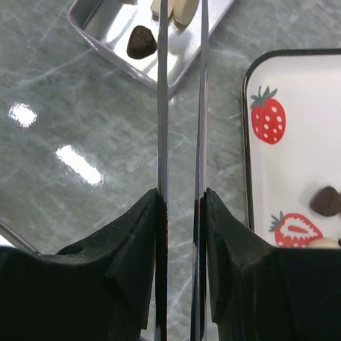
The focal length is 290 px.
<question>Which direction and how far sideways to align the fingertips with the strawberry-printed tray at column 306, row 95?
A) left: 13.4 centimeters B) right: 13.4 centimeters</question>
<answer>B)</answer>
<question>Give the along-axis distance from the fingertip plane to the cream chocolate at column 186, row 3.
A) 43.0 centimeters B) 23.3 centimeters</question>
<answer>B)</answer>
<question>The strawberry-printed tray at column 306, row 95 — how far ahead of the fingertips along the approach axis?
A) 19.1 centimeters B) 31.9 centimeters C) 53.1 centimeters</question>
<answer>A)</answer>
